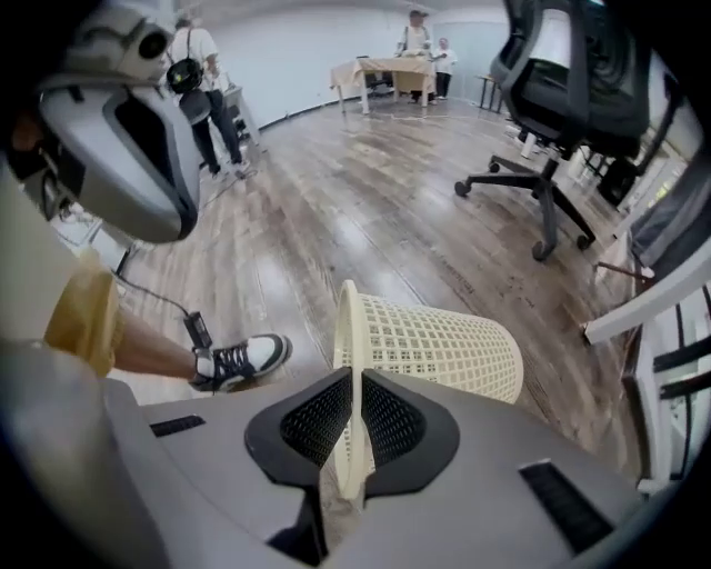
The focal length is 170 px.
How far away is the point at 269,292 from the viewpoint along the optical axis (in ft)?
1.653

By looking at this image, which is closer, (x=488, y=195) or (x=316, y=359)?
(x=316, y=359)

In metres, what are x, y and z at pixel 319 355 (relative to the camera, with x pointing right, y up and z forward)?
(-0.096, -0.173, 0.394)

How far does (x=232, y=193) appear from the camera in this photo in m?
0.972

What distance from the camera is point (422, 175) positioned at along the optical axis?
69.3 cm

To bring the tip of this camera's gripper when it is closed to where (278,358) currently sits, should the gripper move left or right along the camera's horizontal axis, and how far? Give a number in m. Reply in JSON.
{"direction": "left", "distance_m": 0.197}

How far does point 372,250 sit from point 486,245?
38.1cm

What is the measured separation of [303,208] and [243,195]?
0.625m

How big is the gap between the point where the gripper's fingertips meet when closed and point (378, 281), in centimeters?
37.0

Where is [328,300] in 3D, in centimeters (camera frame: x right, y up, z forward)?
(-8.3, -4.1, 46.1)

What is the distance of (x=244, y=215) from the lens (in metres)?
0.772

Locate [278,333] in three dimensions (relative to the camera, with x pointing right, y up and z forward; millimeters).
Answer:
(-222, -133, 430)

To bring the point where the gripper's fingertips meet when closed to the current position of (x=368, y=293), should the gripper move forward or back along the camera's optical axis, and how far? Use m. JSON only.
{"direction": "forward", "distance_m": 0.345}

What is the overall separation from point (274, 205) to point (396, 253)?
678mm

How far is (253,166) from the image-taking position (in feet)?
3.942

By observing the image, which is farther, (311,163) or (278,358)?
(311,163)

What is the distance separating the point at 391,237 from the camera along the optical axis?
0.533m

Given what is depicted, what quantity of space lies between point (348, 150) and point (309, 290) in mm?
1061

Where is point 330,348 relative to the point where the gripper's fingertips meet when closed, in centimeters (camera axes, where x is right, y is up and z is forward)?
(-6.1, -10.3, 29.2)

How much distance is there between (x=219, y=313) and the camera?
497mm

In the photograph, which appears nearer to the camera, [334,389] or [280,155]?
[334,389]

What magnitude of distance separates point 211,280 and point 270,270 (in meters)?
0.321

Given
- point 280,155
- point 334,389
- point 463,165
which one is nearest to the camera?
point 334,389

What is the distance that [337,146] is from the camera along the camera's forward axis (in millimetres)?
1043

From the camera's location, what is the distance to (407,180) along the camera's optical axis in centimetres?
68.2

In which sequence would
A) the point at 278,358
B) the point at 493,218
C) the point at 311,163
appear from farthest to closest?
the point at 311,163
the point at 493,218
the point at 278,358

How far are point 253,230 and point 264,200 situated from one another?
0.252 metres
